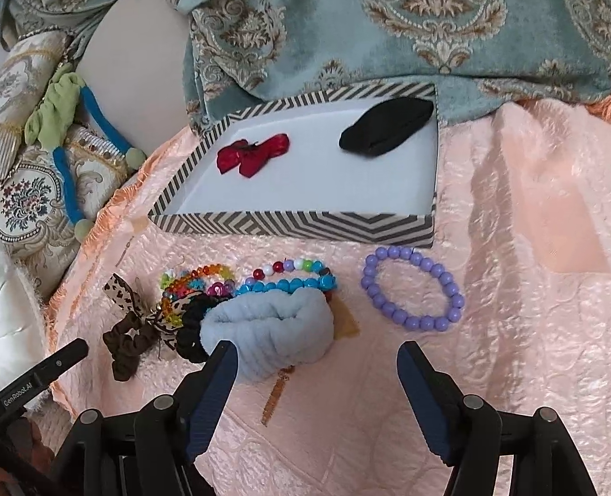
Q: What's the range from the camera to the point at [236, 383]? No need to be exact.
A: 0.18 m
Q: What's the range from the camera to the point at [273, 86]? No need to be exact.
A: 0.42 m
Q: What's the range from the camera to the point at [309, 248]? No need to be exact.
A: 0.23 m
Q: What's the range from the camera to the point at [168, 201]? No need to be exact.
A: 0.35 m
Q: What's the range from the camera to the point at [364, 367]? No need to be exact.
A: 0.15 m
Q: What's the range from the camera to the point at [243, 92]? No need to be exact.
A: 0.45 m
